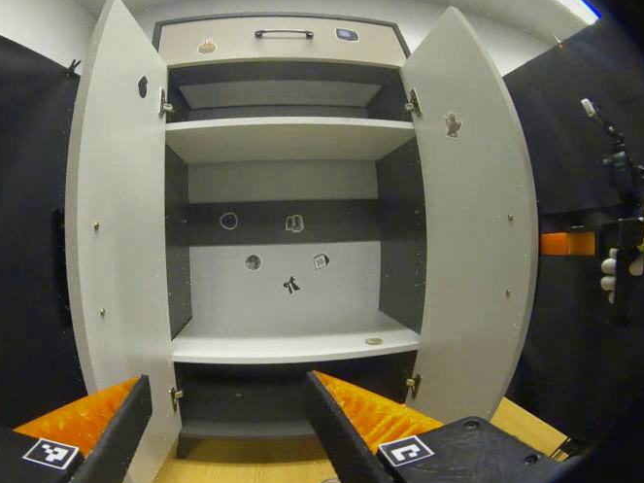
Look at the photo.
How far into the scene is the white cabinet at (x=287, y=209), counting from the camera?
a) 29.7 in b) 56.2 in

a) 29.7 in

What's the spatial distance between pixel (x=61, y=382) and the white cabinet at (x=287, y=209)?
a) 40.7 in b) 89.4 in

a) 40.7 in

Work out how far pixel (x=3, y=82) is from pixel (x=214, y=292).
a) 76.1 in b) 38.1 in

b) 38.1 in

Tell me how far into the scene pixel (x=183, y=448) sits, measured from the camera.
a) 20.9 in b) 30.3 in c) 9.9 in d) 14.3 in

a) 20.9 in

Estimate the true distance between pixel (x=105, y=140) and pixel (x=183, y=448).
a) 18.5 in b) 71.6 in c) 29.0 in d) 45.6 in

c) 29.0 in

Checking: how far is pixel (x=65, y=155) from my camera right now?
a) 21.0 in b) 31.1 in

b) 31.1 in

